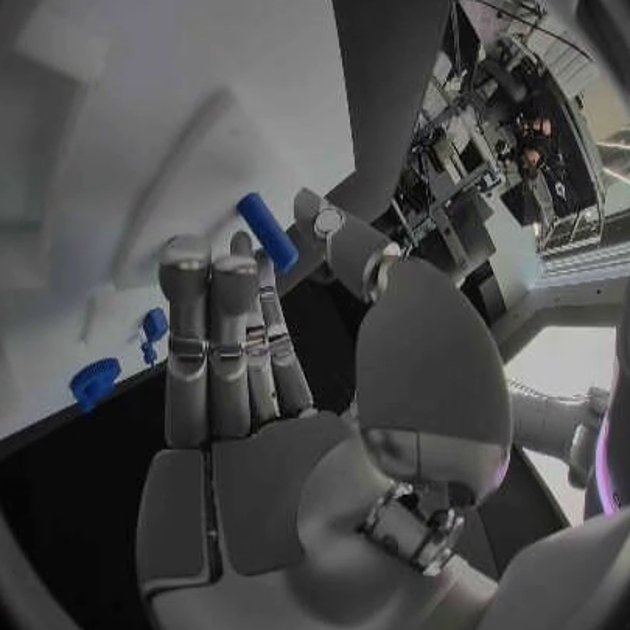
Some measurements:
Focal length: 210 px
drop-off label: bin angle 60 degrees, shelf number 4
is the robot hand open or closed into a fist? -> the hand is open with its fingers stretched out.
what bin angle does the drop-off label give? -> the bin angle is 60 degrees.
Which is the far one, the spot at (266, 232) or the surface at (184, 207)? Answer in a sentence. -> The spot at (266, 232) is the more distant one.
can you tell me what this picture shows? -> it's a wrist camera view of a grey robot hand reaching over a pale surface with some blue parts on it, and a cluttered workspace off to the side.
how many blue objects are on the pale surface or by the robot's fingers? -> there are three blue objects.
